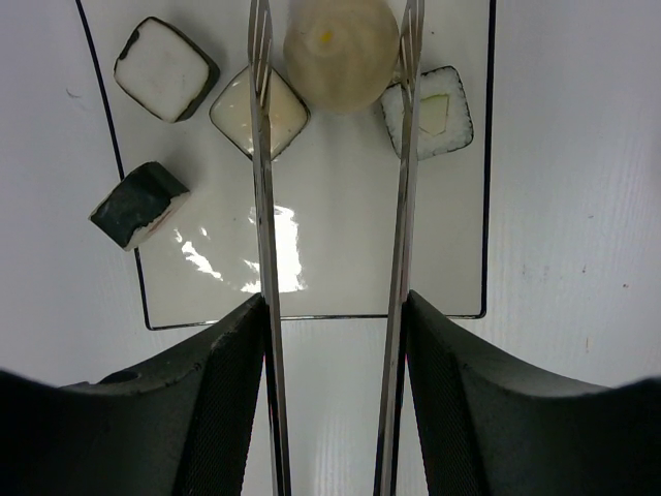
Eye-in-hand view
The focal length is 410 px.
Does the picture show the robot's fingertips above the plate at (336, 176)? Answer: no
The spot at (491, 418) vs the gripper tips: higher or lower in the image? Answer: lower
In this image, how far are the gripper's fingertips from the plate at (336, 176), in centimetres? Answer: 11.1
